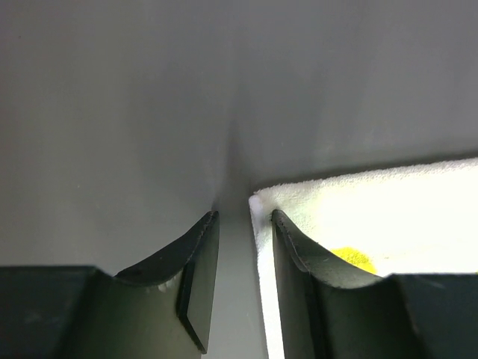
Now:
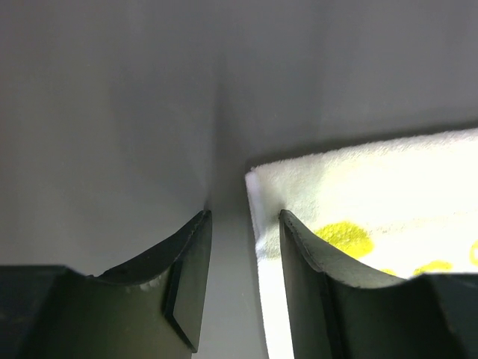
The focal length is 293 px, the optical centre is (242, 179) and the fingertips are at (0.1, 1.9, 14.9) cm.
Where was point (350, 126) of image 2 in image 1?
[349, 154]
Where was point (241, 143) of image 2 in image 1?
[245, 167]
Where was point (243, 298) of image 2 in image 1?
[247, 314]
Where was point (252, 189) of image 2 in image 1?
[254, 209]
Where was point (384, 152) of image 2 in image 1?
[382, 180]
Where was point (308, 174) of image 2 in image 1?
[307, 198]
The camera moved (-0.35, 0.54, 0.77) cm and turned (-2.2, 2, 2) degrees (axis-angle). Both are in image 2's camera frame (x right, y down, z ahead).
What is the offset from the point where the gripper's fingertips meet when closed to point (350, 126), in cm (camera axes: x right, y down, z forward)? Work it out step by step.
Same point in image 1: (349, 154)
Lens distortion: small
Without the rotation = (349, 154) rotated by (2.2, -2, -2) degrees = (337, 139)
Shift in x = 337 - 350 = -13 px
Pixels from centre = 337 - 242 = 95 px
Depth = (focal length × move right - pixels from centre × move ahead) / shift = (293 × (-0.35) - 95 × 0.77) / (-13) = (-102.55 - 73.15) / (-13) = -175.7 / (-13) = 13.5 cm
Right of the camera = (x - centre x) × depth / focal length = (350 - 242) × 13.5 / 293 = 5.0 cm
Down from the camera = (y - centre y) × depth / focal length = (126 - 179) × 13.5 / 293 = -2.4 cm
Offset = (right, down, depth) - fingertips = (5.0, -2.4, 13.5) - (0.1, 1.9, 14.9) = (4.9, -4.3, -1.4) cm
Would closing now pinch that exact spot? no
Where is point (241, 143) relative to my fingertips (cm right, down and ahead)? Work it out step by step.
Same point in image 1: (245, 167)
Lens distortion: small, but there's too little parallax to triangulate reliably
Depth ≈ 13.8 cm
Right of the camera = (x - centre x) × depth / focal length = (241 - 242) × 13.8 / 293 = 0.0 cm
Down from the camera = (y - centre y) × depth / focal length = (143 - 179) × 13.8 / 293 = -1.7 cm
Offset = (right, down, depth) - fingertips = (0.0, -1.7, 13.8) - (0.1, 1.9, 14.9) = (-0.1, -3.6, -1.1) cm
Would closing now pinch that exact spot? no
